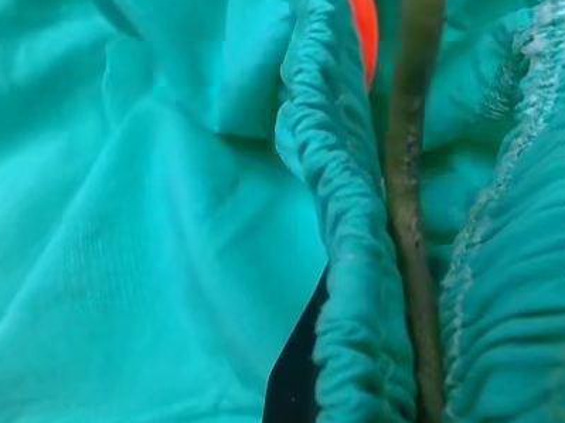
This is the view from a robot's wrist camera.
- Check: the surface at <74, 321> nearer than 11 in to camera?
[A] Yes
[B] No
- [A]
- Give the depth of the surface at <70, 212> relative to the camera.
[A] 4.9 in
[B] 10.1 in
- [A]
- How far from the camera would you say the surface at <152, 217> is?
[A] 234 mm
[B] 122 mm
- [B]
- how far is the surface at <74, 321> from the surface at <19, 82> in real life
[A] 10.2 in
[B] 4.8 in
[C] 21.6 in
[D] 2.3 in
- [D]
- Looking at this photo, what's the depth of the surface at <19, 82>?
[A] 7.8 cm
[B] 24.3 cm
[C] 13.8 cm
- [C]
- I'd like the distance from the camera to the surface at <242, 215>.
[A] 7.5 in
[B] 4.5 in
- [B]
